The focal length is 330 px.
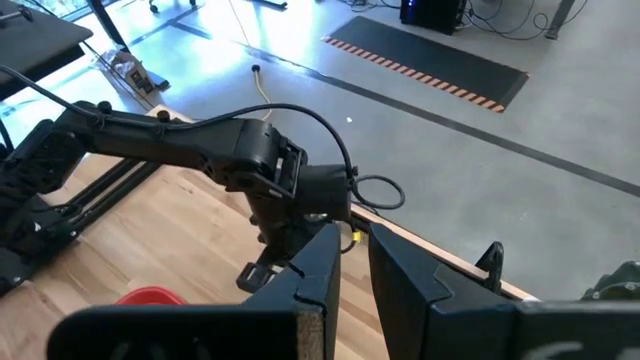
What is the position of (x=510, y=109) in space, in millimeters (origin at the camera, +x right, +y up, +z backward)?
(1161, 441, -2025)

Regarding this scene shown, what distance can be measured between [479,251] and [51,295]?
4.919ft

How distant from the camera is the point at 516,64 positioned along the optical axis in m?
2.30

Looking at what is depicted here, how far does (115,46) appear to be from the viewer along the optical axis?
2.27m

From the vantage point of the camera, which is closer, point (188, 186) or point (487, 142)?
point (188, 186)

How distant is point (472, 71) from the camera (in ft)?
7.47

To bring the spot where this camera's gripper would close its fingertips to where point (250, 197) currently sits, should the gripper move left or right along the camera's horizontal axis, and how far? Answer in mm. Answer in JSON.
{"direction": "left", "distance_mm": 101}

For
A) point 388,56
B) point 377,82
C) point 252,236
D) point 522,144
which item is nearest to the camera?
point 252,236

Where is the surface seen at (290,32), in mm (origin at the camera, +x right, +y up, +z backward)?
(-300, 1253, -2753)

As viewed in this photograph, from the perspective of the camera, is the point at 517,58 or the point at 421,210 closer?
the point at 421,210

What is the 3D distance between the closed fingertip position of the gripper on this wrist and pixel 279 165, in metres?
0.28

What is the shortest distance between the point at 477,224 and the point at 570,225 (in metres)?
0.43

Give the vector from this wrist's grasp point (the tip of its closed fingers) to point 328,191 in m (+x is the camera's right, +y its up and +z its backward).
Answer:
(-0.007, 0.005, -0.272)

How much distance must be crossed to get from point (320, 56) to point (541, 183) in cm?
172.6

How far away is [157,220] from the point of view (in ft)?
2.15

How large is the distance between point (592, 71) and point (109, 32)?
3.33 m

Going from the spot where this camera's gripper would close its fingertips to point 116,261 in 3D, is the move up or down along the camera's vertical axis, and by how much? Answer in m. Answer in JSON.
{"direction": "down", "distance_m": 0.136}

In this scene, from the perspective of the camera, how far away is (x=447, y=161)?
1.80 m

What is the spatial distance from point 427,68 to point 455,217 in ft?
4.04

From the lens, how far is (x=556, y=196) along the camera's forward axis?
162.4 cm

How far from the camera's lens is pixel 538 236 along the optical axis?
1.50 metres

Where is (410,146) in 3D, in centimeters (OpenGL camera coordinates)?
(49.2, 19.3, -188.4)

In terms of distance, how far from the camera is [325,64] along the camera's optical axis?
2433mm

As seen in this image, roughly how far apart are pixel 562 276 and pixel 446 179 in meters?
0.66

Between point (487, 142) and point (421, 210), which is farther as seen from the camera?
point (487, 142)

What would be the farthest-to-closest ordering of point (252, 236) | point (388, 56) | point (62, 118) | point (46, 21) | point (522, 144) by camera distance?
point (388, 56)
point (522, 144)
point (46, 21)
point (252, 236)
point (62, 118)

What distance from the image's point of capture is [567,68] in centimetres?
224.0
